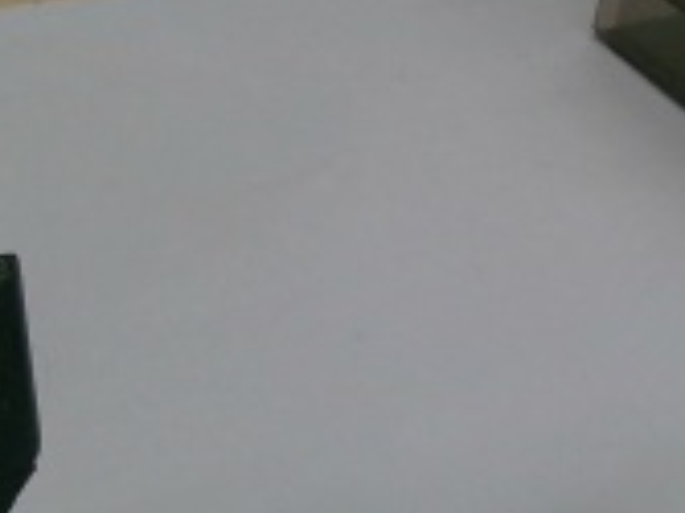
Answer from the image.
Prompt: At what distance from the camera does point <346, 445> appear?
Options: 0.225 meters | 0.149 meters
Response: 0.225 meters

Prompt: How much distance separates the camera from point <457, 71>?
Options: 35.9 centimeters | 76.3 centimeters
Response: 35.9 centimeters

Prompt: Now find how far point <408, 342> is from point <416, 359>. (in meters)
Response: 0.006 meters

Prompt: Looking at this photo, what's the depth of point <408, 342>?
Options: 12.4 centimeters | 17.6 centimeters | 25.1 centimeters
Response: 25.1 centimeters

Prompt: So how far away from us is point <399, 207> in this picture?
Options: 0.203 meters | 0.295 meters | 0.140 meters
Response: 0.295 meters

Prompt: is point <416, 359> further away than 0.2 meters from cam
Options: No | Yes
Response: Yes

